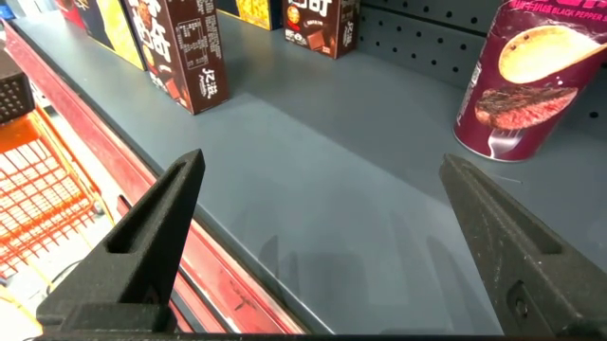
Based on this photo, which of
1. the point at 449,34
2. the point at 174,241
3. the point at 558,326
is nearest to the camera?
the point at 558,326

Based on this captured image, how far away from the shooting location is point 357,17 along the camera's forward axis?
0.443 metres

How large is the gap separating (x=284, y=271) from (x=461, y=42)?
1.136 feet

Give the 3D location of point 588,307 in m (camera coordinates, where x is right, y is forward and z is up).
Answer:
(0.059, 0.064, -0.029)

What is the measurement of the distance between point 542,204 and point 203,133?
11.67 inches

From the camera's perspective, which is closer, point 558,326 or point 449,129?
point 558,326

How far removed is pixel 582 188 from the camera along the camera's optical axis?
25.4 centimetres

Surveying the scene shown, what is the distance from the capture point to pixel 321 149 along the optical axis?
0.279m

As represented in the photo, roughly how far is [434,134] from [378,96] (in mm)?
83

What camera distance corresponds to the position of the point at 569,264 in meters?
0.073

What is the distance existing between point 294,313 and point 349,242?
0.194 ft

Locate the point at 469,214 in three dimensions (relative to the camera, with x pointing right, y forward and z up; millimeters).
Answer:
(56, 103, -16)

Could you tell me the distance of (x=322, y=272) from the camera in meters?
0.197

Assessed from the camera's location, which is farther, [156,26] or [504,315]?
[156,26]

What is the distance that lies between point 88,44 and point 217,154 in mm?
359

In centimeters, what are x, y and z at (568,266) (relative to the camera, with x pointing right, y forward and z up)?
(6.3, 7.3, -2.3)

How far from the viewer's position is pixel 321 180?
0.828 feet

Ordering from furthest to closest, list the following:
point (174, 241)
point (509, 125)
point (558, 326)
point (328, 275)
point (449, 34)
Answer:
point (449, 34), point (509, 125), point (328, 275), point (174, 241), point (558, 326)

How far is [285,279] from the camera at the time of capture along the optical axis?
7.59 inches

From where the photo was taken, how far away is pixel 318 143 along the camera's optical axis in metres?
0.285

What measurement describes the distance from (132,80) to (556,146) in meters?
0.473

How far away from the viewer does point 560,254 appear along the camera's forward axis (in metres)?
0.077

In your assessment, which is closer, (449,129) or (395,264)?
(395,264)
